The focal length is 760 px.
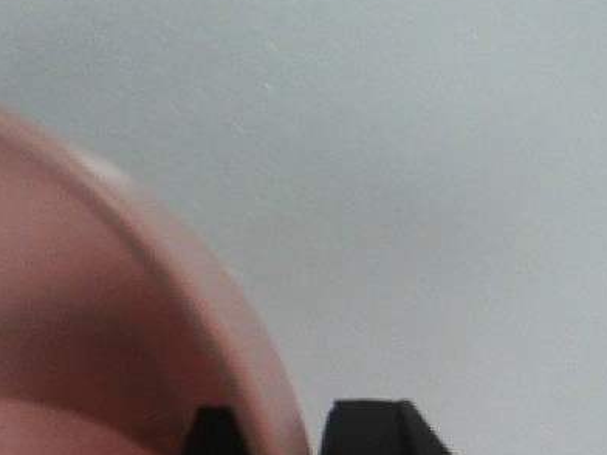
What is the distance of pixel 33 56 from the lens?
28.2 cm

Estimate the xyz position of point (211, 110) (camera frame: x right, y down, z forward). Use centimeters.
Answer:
(-3.3, -4.2, 27.7)

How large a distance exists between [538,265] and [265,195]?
9.8 centimetres

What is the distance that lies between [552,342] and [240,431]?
18.3cm

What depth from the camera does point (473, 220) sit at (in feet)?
0.882

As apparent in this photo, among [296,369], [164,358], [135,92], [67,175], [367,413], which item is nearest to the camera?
[367,413]

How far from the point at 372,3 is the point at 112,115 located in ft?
0.339

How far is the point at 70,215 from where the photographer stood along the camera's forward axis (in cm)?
13.8

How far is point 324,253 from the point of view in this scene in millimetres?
265

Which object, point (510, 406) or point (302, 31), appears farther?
point (302, 31)

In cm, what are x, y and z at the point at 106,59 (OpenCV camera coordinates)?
(-7.2, -6.1, 28.1)

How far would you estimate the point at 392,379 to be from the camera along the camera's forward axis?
0.256 metres

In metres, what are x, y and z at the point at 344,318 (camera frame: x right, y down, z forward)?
(0.014, 0.031, 0.259)

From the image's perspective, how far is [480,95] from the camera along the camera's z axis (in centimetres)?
27.8

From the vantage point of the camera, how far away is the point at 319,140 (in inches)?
10.80

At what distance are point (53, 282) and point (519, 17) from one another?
20.6 centimetres

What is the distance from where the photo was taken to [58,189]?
0.442 feet

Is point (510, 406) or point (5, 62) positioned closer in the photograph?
point (510, 406)

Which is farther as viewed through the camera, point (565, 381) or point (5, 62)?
point (5, 62)

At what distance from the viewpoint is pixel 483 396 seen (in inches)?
10.17

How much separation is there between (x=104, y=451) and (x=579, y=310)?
6.95 inches

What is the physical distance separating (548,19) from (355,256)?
11.2 centimetres

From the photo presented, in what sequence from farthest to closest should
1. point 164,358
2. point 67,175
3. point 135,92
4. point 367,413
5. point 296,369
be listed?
1. point 135,92
2. point 296,369
3. point 67,175
4. point 164,358
5. point 367,413
